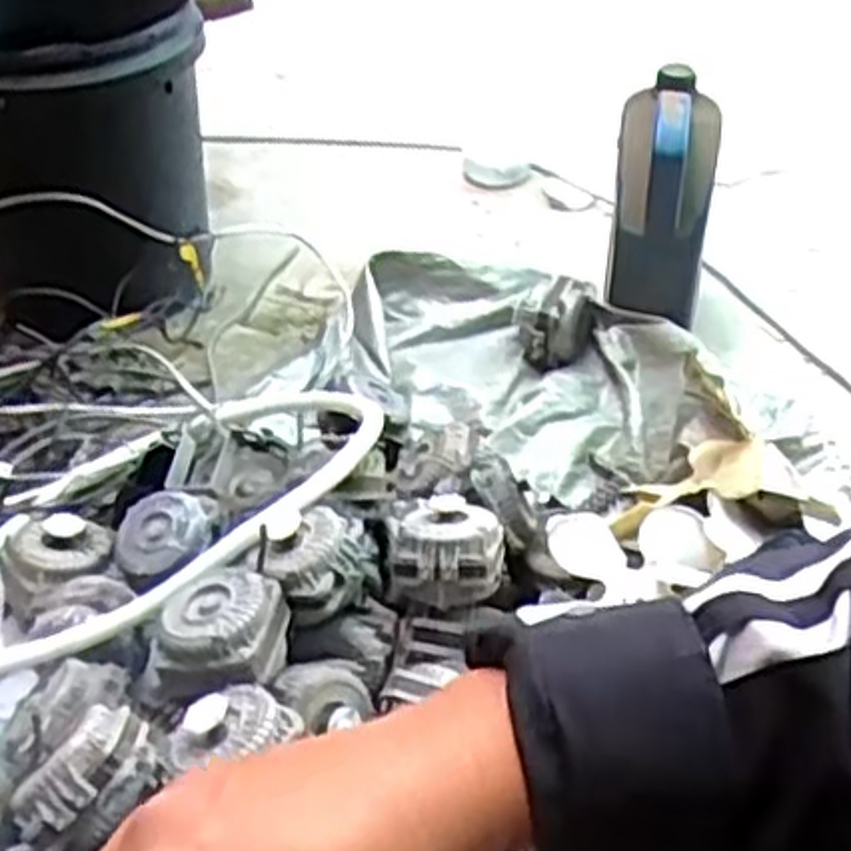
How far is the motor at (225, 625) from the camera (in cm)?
87.3
